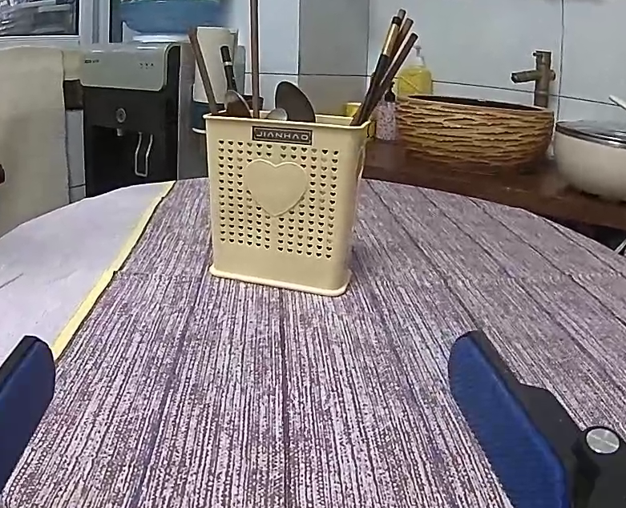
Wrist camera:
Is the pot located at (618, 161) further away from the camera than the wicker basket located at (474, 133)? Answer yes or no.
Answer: no
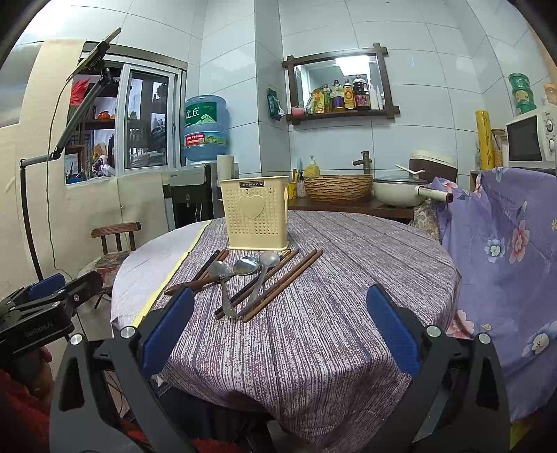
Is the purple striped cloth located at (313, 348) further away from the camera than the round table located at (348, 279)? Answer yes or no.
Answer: no
